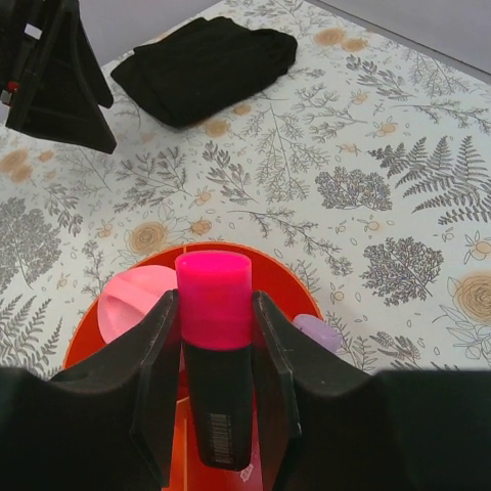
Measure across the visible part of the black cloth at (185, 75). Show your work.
True span ≈ 20.2 cm
Opposite edges: (135, 101), (274, 30)
Span in the image = √((274 - 135)² + (101 - 30)²) = 156 px
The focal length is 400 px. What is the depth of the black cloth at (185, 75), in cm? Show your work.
Depth = focal length × true span / span in the image = 400 × 20.2 / 156 = 51.8 cm
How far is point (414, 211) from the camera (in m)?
0.335
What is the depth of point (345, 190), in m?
0.367
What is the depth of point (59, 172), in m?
0.500
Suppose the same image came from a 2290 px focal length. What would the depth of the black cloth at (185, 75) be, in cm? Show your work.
Depth = focal length × true span / span in the image = 2290 × 20.2 / 156 = 296.5 cm
